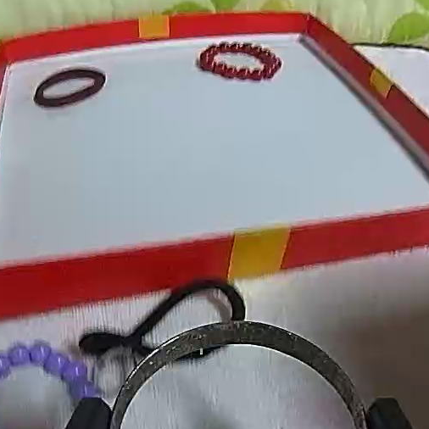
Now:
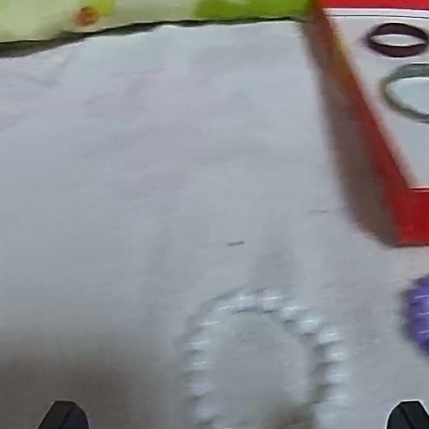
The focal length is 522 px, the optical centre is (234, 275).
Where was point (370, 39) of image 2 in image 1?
[37, 93]
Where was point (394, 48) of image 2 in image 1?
[57, 99]
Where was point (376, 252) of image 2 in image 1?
out of view
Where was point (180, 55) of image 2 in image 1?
out of view
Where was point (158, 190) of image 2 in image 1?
out of view
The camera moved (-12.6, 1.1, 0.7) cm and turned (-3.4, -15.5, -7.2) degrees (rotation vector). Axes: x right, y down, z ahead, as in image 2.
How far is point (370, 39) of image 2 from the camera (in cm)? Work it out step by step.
Match in image 1: (37, 93)
Lens distortion: too large to triangulate
Estimated depth ≈ 34.3 cm
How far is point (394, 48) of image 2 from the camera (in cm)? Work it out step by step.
Match in image 1: (57, 99)
Lens distortion: too large to triangulate
Estimated depth ≈ 32.7 cm
